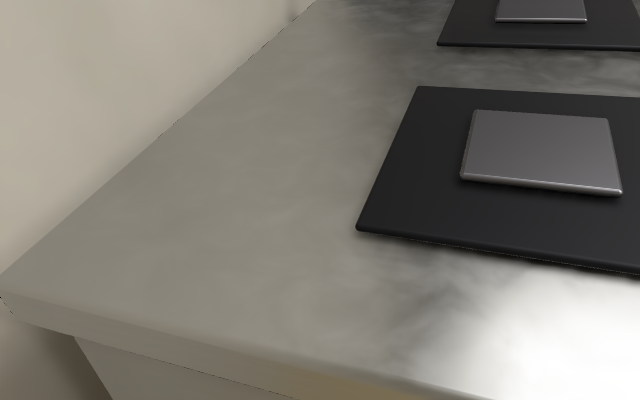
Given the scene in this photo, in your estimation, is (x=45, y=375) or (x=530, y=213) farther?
(x=45, y=375)

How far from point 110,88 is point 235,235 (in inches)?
13.39

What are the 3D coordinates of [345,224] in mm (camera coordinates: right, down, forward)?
(21, 20, 396)

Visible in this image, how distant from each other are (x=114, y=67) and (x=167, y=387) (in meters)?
0.402

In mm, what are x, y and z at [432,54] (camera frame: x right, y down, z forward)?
(152, -197, 663)

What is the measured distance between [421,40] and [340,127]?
10.60 inches

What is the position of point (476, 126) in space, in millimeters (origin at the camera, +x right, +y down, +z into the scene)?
(147, -69, 461)

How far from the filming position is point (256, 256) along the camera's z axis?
37.6 centimetres

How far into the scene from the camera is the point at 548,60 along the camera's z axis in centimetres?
61.2

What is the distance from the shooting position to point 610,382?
26.8 cm

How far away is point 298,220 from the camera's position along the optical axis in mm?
406

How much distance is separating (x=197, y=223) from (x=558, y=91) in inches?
16.31

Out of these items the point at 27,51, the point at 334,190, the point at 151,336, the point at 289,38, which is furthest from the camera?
the point at 289,38

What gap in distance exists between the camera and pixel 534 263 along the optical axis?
0.343 meters

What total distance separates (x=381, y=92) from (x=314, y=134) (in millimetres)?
118

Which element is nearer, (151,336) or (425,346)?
(425,346)

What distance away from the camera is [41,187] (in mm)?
542

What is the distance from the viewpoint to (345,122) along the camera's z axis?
533 mm

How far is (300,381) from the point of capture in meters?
0.310

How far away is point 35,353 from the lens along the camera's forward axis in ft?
1.849

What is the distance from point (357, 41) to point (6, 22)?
44.5cm

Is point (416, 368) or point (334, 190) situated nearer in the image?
point (416, 368)

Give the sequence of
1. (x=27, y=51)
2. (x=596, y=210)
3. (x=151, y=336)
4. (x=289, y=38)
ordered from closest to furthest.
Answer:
(x=151, y=336) < (x=596, y=210) < (x=27, y=51) < (x=289, y=38)
